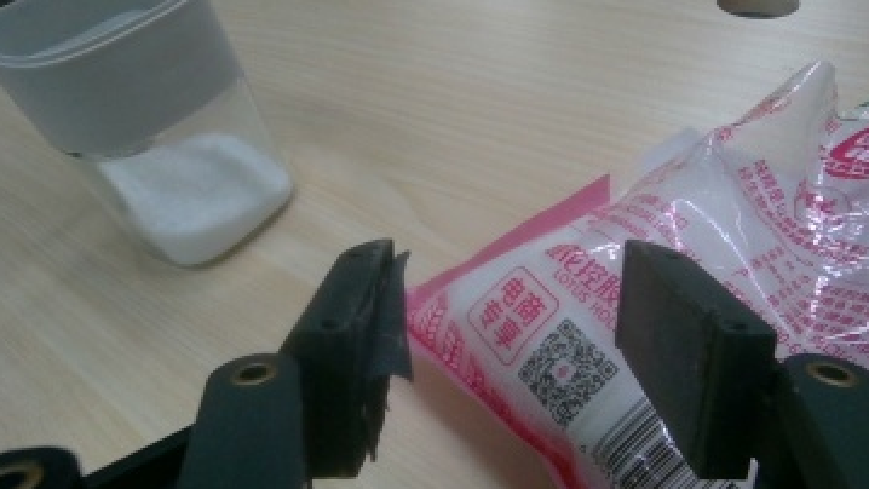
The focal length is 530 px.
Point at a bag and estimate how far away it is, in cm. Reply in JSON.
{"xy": [797, 228], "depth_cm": 14.5}
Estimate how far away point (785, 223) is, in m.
0.146
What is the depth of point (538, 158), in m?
0.262
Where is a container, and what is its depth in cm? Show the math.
Pixel: (141, 110)
Edge pixels: (75, 160), (223, 35)
Size in the image = √((223 - 75)² + (160 - 35)²) = 194 px
Real size ≈ 7.2 cm
Depth = focal length × real size / size in the image = 530 × 7.2 / 194 = 19.7 cm
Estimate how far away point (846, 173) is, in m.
0.156
